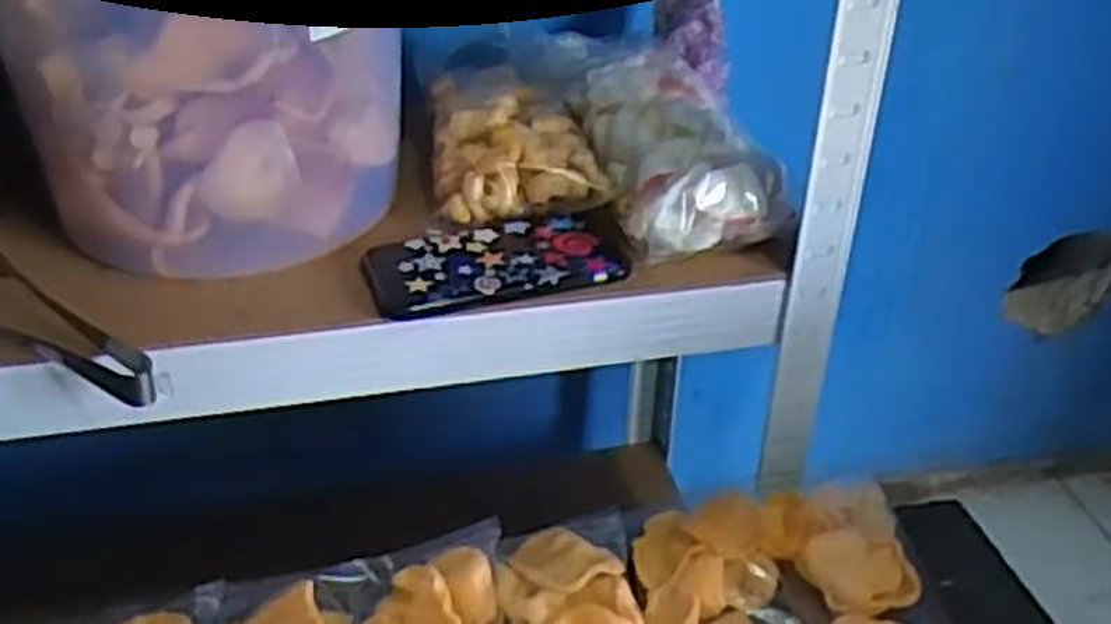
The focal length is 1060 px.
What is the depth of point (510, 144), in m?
0.683
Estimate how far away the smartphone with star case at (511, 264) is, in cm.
62.5
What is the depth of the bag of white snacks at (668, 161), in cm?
71.0
